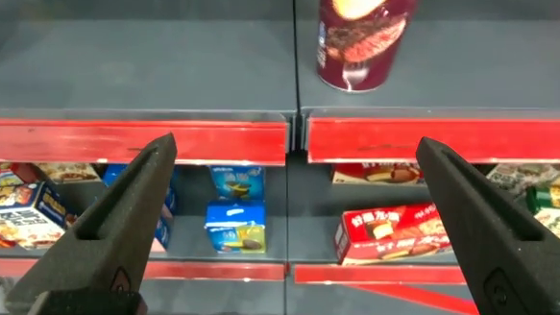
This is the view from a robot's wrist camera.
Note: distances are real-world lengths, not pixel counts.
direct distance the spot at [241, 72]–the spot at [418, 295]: 791 millimetres.
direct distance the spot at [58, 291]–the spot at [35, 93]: 306 millimetres.
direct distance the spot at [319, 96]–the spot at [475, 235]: 196 millimetres.
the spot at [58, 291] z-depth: 63 millimetres.
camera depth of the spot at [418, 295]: 824 millimetres.
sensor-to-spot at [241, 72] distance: 296 millimetres.
